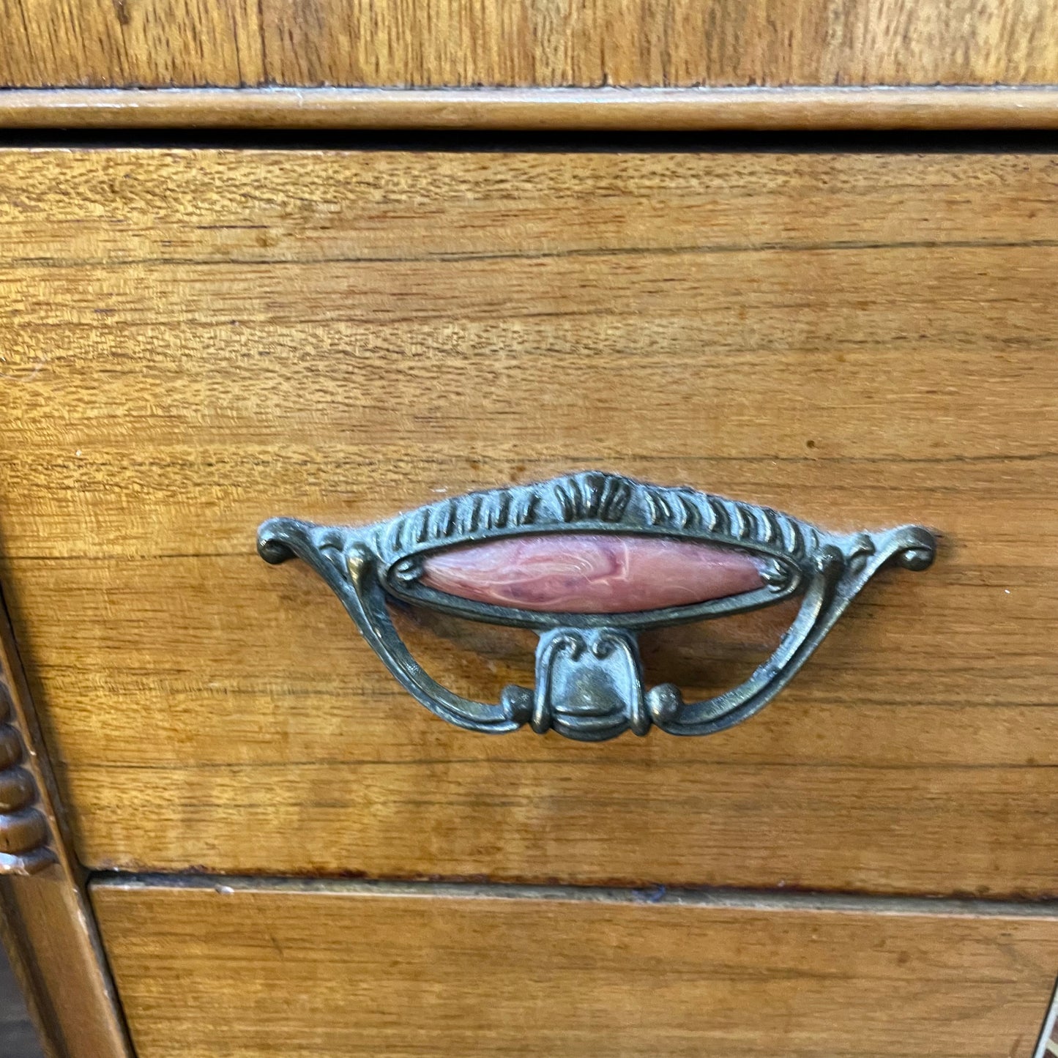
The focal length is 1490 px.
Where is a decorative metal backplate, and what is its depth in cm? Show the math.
Pixel: (596, 641)
Opposite edges: (263, 556), (924, 567)
Size in the image = √((924 - 263)² + (567 - 556)²) = 661 px
Real size ≈ 11.2 cm
Depth = focal length × real size / size in the image = 1490 × 11.2 / 661 = 25.2 cm
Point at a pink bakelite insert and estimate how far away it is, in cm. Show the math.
Pixel: (591, 572)
Opposite edges: (425, 572), (758, 572)
Size in the image = 758 - 425 = 333 px
Real size ≈ 5.6 cm
Depth = focal length × real size / size in the image = 1490 × 5.6 / 333 = 25.1 cm
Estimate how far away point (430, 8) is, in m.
0.222
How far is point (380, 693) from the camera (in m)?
0.275
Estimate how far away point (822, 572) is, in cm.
25.0
